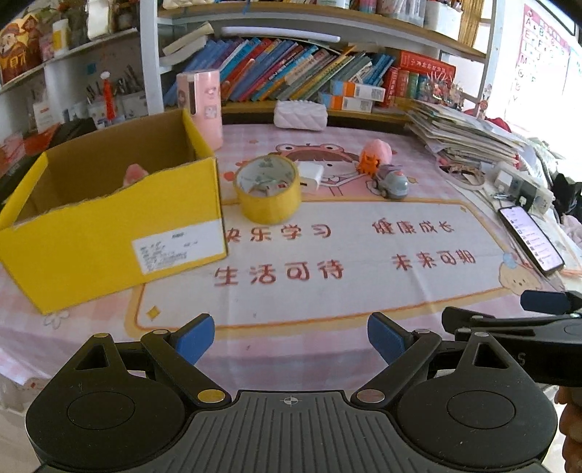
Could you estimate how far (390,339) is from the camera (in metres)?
0.106

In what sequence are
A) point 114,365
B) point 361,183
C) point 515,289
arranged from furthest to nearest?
1. point 361,183
2. point 515,289
3. point 114,365

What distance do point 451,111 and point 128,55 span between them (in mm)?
1037

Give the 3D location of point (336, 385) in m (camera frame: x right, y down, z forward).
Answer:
(0.036, 0.109, 0.199)

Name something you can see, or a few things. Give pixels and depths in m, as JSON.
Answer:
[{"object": "rounded grey plastic toy car", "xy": [392, 181], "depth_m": 0.386}, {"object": "blocky white charger", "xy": [311, 176], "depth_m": 0.385}, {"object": "quilted white pouch", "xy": [300, 114], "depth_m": 0.568}, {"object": "printed cloth", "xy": [327, 291], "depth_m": 0.267}, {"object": "smooth pink cylinder", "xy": [203, 105], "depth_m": 0.421}, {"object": "spiky orange toy", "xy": [367, 162], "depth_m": 0.429}]

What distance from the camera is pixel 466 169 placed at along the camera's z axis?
0.509 metres

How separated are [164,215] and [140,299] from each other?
92 mm

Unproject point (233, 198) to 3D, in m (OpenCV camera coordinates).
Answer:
(-0.085, -0.075, 0.377)

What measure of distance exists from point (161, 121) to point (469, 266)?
47.8cm

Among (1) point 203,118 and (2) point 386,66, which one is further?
(2) point 386,66

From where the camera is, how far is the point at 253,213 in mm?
328

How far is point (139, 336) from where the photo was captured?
211mm

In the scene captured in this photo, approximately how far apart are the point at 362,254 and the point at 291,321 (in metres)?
0.124

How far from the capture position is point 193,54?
0.556m

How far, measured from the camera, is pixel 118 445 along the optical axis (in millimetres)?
37

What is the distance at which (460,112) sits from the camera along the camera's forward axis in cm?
53.6

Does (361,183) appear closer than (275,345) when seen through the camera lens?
No

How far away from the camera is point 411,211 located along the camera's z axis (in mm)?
385
